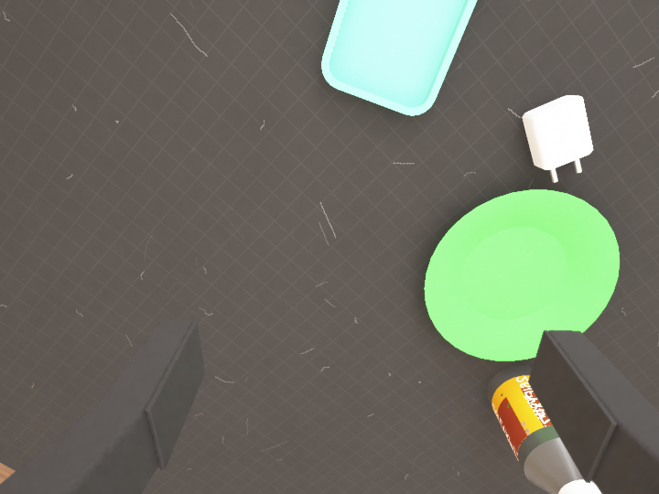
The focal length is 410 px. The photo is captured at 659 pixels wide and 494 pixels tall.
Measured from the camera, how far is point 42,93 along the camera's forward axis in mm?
319

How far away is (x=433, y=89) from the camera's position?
0.992 ft

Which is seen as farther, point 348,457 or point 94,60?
point 348,457

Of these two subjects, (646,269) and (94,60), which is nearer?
(94,60)

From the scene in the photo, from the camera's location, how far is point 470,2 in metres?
0.281

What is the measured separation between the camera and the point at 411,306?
388 millimetres

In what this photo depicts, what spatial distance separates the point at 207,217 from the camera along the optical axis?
0.356 m

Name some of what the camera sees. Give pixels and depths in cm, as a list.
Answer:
- plug (558, 134): 30.2 cm
- bottle (534, 434): 34.2 cm
- plate (521, 273): 36.9 cm

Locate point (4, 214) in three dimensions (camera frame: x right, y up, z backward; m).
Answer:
(-0.287, 0.029, -0.357)

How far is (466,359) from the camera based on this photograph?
0.410m

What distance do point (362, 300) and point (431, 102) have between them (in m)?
0.184

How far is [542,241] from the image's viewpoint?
357 millimetres

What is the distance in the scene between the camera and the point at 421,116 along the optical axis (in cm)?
32.2

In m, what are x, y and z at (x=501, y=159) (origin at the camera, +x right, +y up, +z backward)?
(0.142, 0.072, -0.334)

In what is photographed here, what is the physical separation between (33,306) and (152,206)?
167 mm

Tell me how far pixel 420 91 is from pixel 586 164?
0.153 meters

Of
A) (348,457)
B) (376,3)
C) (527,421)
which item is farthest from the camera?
(348,457)

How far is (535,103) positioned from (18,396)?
0.577m
